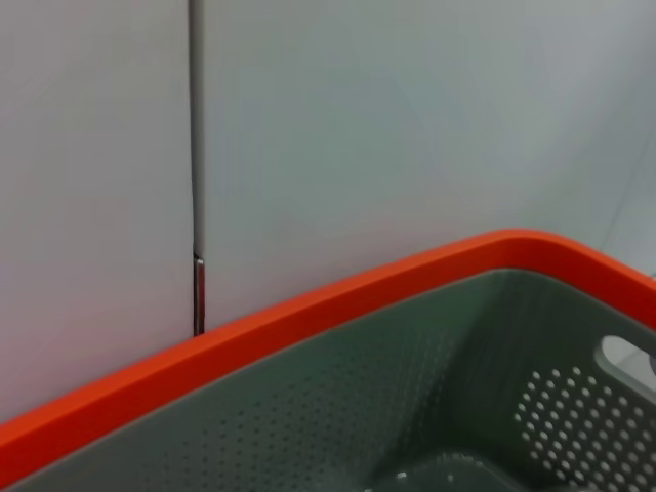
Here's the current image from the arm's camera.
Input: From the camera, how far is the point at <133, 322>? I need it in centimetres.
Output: 28 centimetres
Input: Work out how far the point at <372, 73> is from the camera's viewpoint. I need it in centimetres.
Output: 28 centimetres
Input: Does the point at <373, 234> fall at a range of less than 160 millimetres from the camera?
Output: no
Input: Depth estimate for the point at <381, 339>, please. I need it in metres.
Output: 0.35 metres
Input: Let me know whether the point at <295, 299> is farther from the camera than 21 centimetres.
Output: yes
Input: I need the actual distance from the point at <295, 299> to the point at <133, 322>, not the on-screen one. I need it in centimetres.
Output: 8 centimetres
